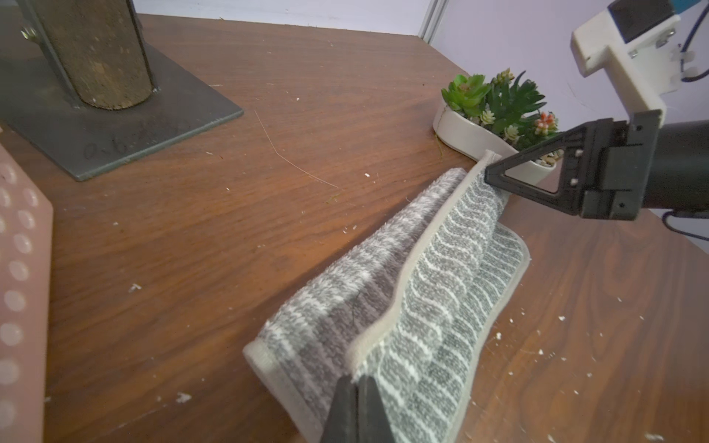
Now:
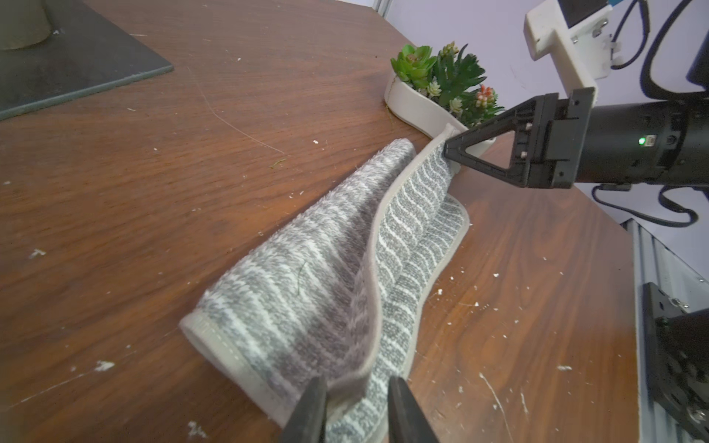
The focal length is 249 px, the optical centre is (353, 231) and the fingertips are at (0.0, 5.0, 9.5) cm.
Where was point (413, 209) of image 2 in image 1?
[463, 240]
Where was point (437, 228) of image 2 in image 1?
[492, 264]
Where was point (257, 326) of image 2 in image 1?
[312, 359]
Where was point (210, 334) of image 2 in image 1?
[268, 364]
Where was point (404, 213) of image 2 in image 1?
[454, 245]
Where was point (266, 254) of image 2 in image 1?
[321, 286]
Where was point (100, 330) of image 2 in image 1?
[181, 362]
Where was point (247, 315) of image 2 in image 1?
[302, 346]
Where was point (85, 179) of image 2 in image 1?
[173, 218]
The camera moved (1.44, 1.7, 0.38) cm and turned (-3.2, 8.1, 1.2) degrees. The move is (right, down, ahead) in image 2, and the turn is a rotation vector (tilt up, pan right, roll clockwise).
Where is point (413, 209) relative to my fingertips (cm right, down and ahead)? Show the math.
Same point in image 1: (463, 240)
Lens distortion: small, but non-square pixels can throw off triangulation
Depth ~ 22.7 cm
Right of the camera = (x - centre x) * depth / focal length = (413 - 353) * 22.7 / 249 = 5.5 cm
Down from the camera = (y - centre y) * depth / focal length = (209 - 231) * 22.7 / 249 = -2.0 cm
Offset = (right, down, depth) - fingertips = (5.5, -2.0, 22.7) - (0.0, 5.0, 9.5) = (5.5, -7.0, 13.2) cm
If I closed now, would that point be between the fingertips? no
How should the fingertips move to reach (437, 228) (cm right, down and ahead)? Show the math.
Same point in image 1: (492, 264)
Lens distortion: small, but non-square pixels can throw off triangulation
Depth ~ 24.8 cm
Right of the camera = (x - centre x) * depth / focal length = (437 - 353) * 24.8 / 249 = 8.4 cm
Down from the camera = (y - centre y) * depth / focal length = (228 - 231) * 24.8 / 249 = -0.3 cm
Offset = (right, down, depth) - fingertips = (8.4, -0.3, 24.8) - (0.0, 5.0, 9.5) = (8.4, -5.3, 15.3) cm
If I closed now, would that point be between the fingertips? no
